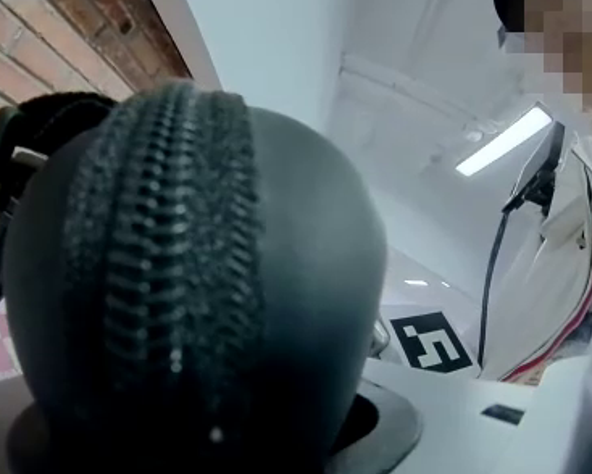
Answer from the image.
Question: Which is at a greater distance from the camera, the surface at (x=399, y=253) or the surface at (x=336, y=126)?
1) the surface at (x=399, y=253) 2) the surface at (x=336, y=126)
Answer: 1

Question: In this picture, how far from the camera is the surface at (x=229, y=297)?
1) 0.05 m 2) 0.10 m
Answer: 1

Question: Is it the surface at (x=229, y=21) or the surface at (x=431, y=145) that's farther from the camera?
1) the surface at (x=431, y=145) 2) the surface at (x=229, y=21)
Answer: 1

